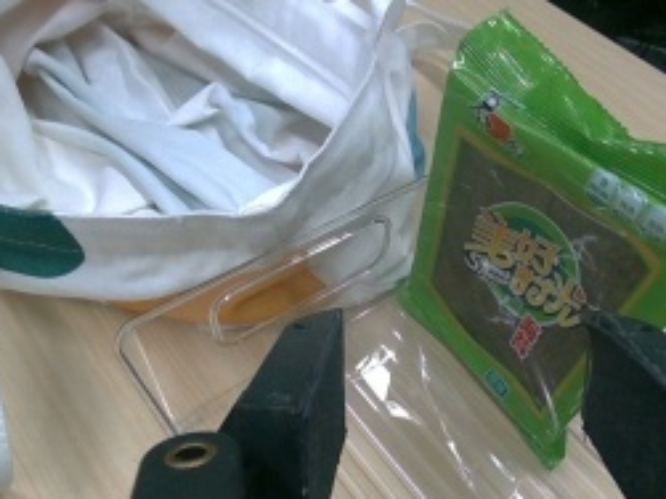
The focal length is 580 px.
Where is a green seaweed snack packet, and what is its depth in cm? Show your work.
Pixel: (582, 218)
Edges: (440, 110), (665, 324)
Size in the image = √((665 - 440)² + (324 - 110)²) = 311 px
Actual size ≈ 10.6 cm
Depth = focal length × actual size / size in the image = 580 × 10.6 / 311 = 19.8 cm
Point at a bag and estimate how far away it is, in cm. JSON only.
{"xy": [110, 144], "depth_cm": 31.3}
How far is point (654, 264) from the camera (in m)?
0.172
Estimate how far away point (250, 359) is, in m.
0.276
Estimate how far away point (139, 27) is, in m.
0.381
